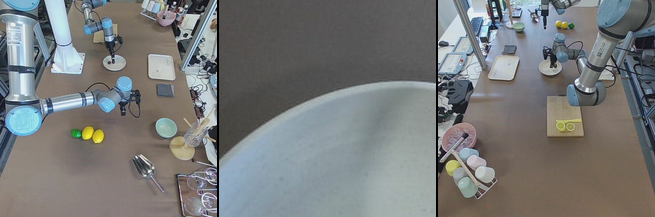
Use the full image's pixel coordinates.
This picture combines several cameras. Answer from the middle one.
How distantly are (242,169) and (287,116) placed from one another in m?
0.025

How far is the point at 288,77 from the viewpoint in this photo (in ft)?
0.655

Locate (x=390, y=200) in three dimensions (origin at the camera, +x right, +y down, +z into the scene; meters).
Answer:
(0.026, 0.039, 0.193)

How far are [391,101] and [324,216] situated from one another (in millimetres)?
53

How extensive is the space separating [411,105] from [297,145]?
0.048 m

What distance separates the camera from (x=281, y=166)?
0.588ft

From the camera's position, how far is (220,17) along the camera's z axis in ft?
0.654

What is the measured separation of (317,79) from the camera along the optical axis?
0.201m

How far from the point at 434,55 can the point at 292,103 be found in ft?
0.225

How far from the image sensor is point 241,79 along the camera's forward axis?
196mm

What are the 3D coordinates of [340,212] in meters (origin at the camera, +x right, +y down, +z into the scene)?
(0.005, 0.042, 0.188)

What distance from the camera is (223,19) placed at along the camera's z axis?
0.654ft

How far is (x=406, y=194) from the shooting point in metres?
0.194

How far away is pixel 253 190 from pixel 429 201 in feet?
0.243

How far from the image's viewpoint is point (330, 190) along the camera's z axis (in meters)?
0.187

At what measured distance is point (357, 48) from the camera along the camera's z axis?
0.207 meters

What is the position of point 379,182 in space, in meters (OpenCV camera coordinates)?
(0.021, 0.031, 0.192)

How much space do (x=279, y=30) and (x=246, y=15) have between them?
0.015 metres
